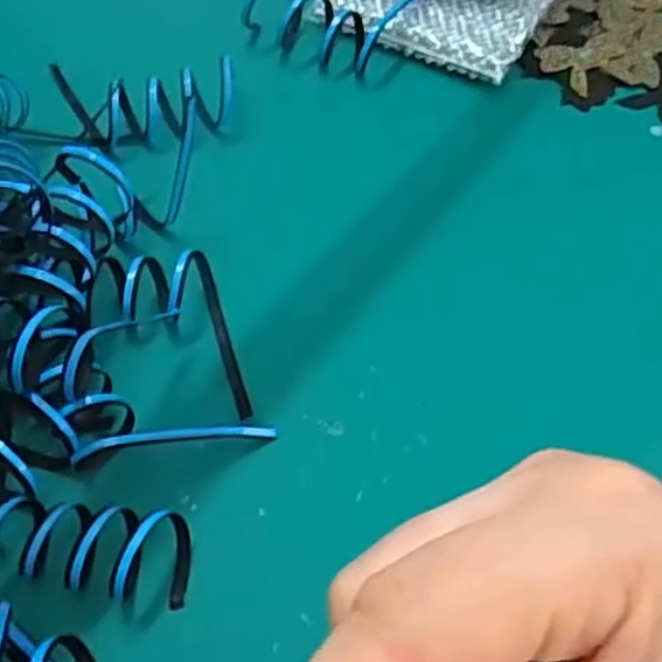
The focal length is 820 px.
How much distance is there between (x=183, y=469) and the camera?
0.575 meters

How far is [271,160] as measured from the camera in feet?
2.456

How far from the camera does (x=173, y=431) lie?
0.583 meters

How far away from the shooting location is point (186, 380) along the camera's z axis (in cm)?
61.4

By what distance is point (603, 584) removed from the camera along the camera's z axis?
0.120 m

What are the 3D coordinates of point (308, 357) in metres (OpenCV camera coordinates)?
(-0.017, 0.021, 0.629)

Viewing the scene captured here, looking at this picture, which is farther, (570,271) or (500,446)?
(570,271)

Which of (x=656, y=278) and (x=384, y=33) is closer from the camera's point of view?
(x=656, y=278)

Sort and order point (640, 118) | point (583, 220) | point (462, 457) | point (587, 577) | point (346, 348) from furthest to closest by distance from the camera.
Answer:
1. point (640, 118)
2. point (583, 220)
3. point (346, 348)
4. point (462, 457)
5. point (587, 577)

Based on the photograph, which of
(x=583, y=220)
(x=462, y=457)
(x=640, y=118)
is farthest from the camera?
(x=640, y=118)

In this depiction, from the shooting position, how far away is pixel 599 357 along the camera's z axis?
0.624 m

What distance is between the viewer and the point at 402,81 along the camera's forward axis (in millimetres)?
797

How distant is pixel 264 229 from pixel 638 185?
1.106 feet

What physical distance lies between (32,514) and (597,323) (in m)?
0.438

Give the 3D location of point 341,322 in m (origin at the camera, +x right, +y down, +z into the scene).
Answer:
(0.008, -0.007, 0.648)

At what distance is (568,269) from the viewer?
2.204ft

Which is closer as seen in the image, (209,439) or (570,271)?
(209,439)

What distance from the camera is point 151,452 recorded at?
1.890ft

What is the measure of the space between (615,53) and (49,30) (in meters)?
0.575

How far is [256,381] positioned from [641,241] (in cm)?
34.9

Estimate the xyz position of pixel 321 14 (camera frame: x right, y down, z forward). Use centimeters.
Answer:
(-1.0, -32.4, 83.3)

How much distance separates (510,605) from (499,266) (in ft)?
1.876

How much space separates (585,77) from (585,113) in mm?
48
